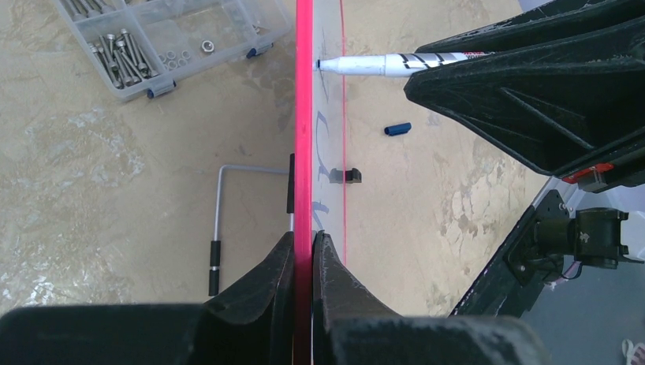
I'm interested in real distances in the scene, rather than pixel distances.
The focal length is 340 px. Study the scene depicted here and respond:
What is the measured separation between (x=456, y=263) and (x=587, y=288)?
35.9 cm

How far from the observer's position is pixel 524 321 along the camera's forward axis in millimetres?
567

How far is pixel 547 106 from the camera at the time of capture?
13.9cm

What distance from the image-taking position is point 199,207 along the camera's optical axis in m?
0.354

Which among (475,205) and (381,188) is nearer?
(381,188)

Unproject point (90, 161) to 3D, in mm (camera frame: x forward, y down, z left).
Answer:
(315, -20, 217)

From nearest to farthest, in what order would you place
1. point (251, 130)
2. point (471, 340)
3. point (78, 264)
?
point (471, 340) → point (78, 264) → point (251, 130)

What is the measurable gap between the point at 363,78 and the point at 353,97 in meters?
0.034

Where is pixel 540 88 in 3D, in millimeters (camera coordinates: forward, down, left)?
(133, -37, -87)

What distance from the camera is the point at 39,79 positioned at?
0.303 meters

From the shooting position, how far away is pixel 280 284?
8.8cm

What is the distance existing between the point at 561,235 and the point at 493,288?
143 millimetres

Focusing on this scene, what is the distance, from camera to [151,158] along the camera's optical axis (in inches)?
13.32

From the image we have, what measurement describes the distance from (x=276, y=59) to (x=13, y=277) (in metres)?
0.330

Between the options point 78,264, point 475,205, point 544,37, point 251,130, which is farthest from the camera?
point 475,205

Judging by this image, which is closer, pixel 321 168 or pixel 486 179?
pixel 321 168

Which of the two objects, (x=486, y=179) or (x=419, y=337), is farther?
(x=486, y=179)

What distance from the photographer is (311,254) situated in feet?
0.381

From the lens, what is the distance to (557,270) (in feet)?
1.991

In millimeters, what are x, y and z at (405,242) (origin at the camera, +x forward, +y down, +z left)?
(475, 84, -117)

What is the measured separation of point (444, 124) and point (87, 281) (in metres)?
0.496

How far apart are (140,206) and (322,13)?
269 mm

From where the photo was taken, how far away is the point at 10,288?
0.282m
